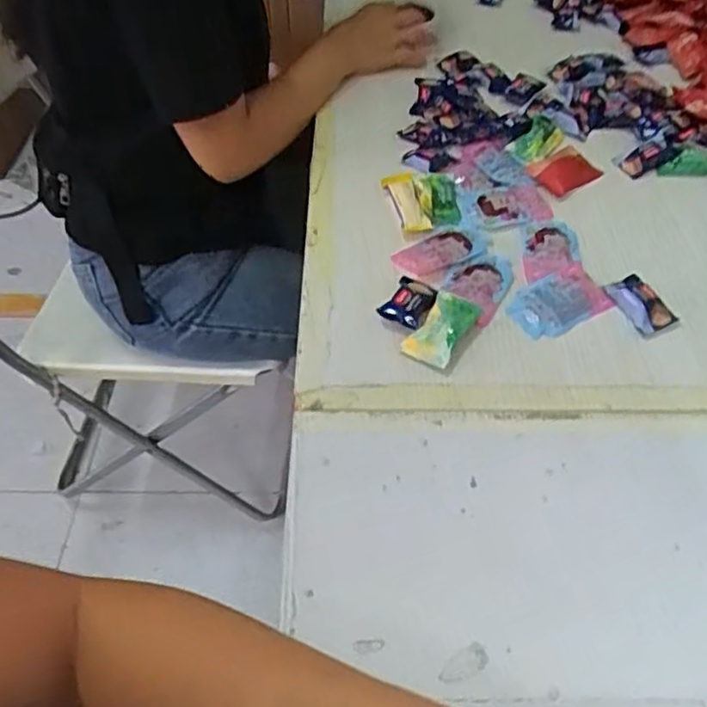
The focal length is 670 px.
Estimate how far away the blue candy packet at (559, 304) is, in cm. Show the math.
Edge pixels: (517, 324), (593, 281)
Actual span ~ 7.1 cm
Span in the image = sqrt((593 - 517)**2 + (324 - 281)**2) = 87 px
Distance = focal length * actual span / span in the image = 670 * 7.1 / 87 = 54.7 cm
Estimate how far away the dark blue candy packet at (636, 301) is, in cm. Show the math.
Edge pixels: (620, 280), (662, 331)
Actual span ~ 5.3 cm
Span in the image = sqrt((662 - 620)**2 + (331 - 280)**2) = 66 px
Distance = focal length * actual span / span in the image = 670 * 5.3 / 66 = 53.8 cm
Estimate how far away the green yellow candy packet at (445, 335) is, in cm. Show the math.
Edge pixels: (461, 297), (418, 361)
Actual span ~ 6.1 cm
Span in the image = sqrt((461 - 418)**2 + (361 - 297)**2) = 77 px
Distance = focal length * actual span / span in the image = 670 * 6.1 / 77 = 53.1 cm
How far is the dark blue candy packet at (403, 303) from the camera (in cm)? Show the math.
Edge pixels: (418, 280), (395, 323)
Actual span ~ 3.9 cm
Span in the image = sqrt((418 - 395)**2 + (323 - 280)**2) = 49 px
Distance = focal length * actual span / span in the image = 670 * 3.9 / 49 = 53.3 cm
